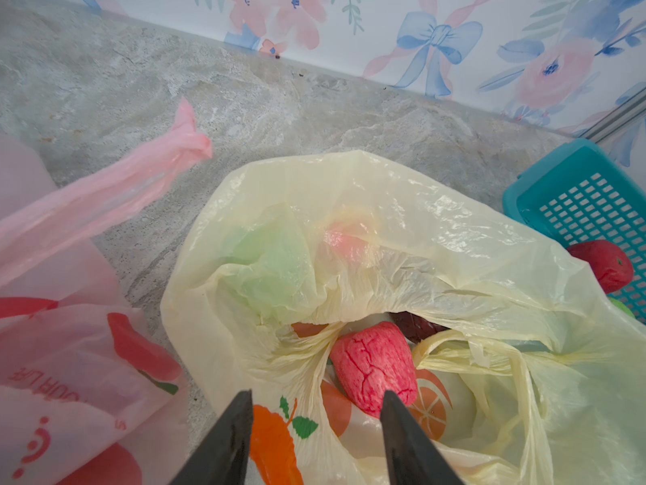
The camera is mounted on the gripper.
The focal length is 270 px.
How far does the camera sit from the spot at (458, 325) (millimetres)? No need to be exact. Its depth is about 220 millimeters.
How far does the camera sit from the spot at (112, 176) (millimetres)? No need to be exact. Its depth is about 113 millimeters.
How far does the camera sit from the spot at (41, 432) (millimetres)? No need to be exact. Its depth is about 99 millimeters.
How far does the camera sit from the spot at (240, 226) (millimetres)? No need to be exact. Its depth is about 172 millimeters.
